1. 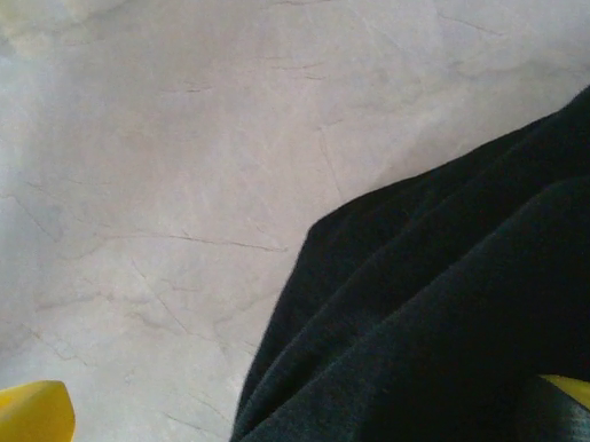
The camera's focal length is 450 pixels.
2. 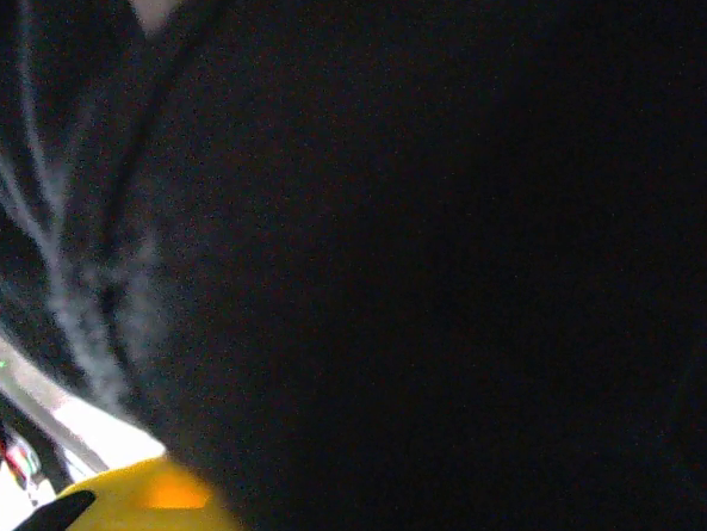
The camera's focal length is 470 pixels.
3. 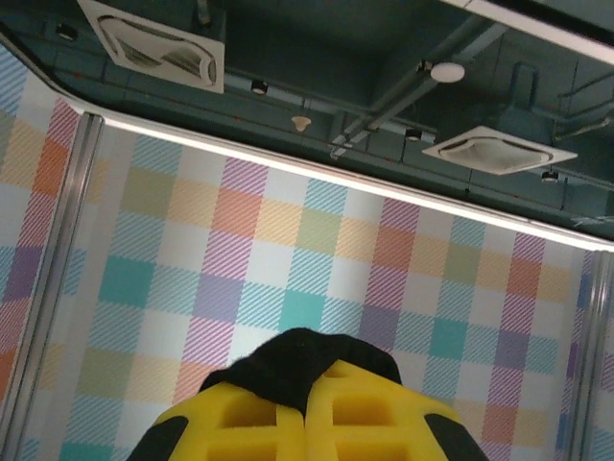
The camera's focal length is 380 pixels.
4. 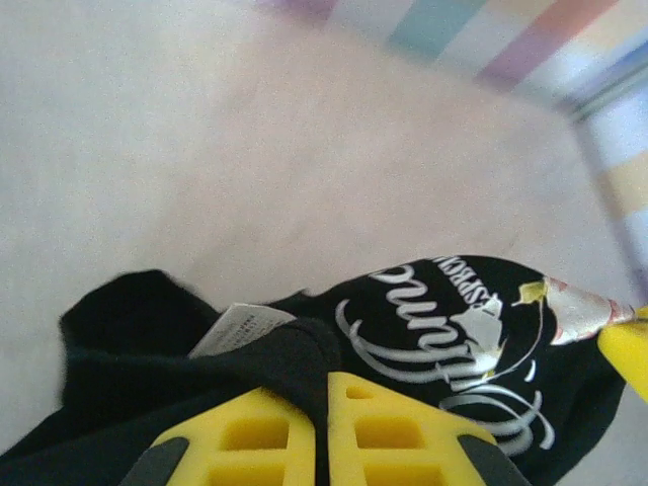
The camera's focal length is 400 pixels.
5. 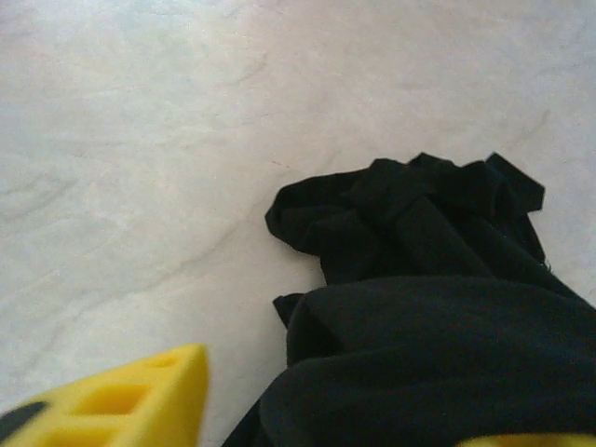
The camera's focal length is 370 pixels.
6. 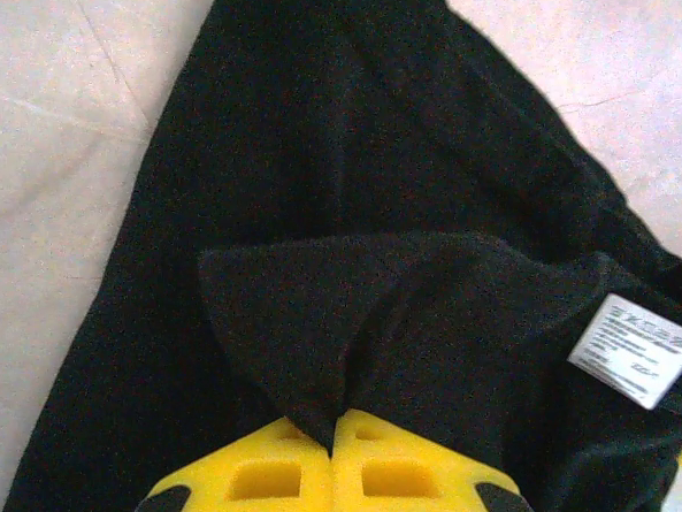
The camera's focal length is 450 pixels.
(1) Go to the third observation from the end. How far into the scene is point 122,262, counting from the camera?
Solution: 27 centimetres
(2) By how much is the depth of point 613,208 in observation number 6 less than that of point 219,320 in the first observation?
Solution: 5 centimetres
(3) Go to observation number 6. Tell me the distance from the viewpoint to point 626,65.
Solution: 17 centimetres
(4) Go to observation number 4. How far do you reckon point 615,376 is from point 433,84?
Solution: 43 centimetres
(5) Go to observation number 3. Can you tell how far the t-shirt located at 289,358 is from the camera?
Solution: 8 centimetres
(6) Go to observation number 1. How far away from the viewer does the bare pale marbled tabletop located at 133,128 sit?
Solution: 26 centimetres
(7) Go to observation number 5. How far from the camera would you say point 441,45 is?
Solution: 46 centimetres
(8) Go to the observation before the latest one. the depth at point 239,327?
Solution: 31 centimetres
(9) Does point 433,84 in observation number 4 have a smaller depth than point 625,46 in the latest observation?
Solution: no
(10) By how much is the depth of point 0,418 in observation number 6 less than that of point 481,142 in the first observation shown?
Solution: 9 centimetres
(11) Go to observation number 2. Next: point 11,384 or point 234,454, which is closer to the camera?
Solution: point 234,454
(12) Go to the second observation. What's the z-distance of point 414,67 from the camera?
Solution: 6 centimetres
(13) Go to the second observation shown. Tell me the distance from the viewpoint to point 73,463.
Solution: 30 centimetres
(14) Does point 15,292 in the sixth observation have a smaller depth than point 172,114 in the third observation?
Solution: yes
